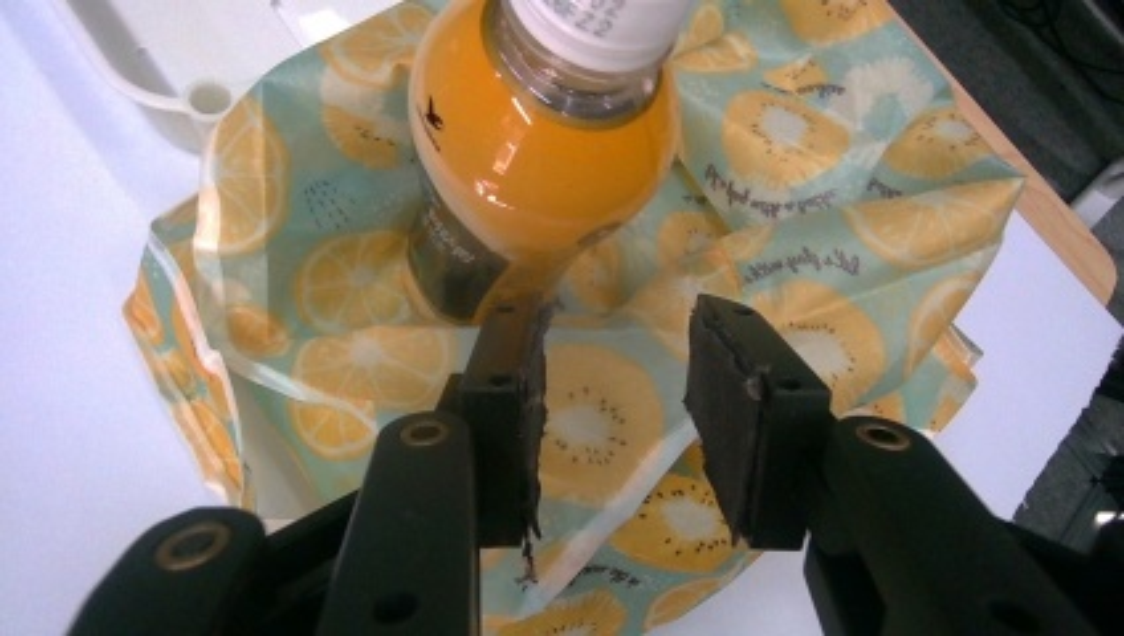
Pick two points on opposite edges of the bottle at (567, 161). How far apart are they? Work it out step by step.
Actual span ≈ 5.4 cm
Edges: (420, 161), (672, 161)
Span in the image = 672 - 420 = 252 px
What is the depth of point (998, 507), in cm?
27.8
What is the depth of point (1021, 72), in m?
1.374
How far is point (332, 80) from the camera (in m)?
0.161
